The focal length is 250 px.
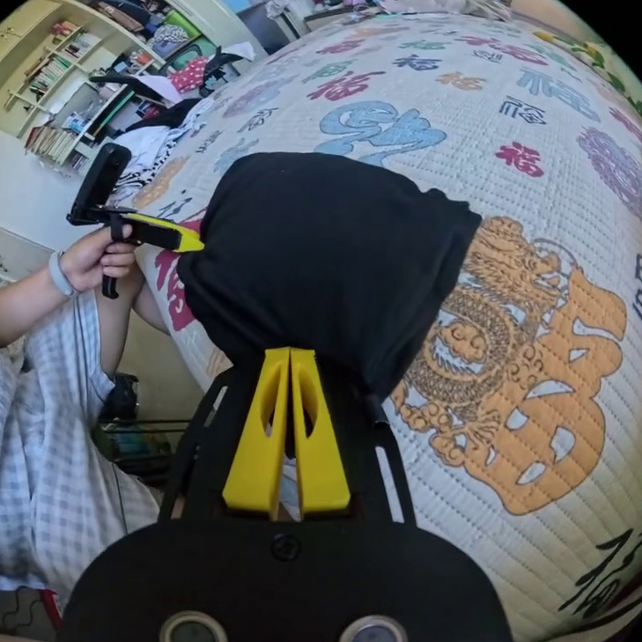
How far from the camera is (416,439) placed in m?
0.126

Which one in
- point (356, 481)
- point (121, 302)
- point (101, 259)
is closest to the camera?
point (356, 481)

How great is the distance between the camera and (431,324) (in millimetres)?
142

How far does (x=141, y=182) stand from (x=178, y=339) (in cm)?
52.8

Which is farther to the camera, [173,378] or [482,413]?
[173,378]

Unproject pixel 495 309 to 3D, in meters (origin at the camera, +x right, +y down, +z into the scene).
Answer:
(0.108, -0.010, 0.134)

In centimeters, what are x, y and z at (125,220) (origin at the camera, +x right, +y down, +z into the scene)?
(-22.6, -13.0, 22.5)

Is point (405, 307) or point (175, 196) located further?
point (175, 196)

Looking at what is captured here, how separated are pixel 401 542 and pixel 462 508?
0.102 m

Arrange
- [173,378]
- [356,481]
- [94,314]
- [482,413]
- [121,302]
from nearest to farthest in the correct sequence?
[356,481]
[482,413]
[94,314]
[121,302]
[173,378]

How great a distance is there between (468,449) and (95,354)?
1.700ft

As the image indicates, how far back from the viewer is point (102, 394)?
0.322m

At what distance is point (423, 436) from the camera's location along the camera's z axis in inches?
4.94

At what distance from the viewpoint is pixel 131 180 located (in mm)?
469

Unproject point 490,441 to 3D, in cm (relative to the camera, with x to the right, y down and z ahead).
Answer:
(9.8, 6.3, 11.0)

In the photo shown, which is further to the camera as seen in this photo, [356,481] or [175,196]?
[175,196]

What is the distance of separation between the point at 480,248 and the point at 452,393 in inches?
3.85

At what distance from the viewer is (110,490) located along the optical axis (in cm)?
15.5

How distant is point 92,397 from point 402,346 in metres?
0.475

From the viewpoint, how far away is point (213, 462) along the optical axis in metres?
0.059

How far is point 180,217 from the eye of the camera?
32.0cm

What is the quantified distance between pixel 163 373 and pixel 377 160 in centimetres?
113.4

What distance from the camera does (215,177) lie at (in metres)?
0.322
